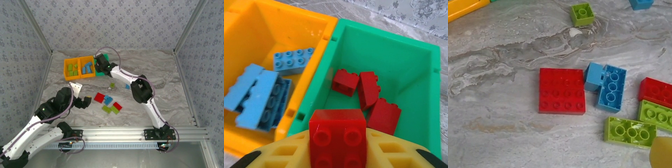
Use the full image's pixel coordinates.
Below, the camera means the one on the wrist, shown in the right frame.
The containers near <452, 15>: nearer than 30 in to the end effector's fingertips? Yes.
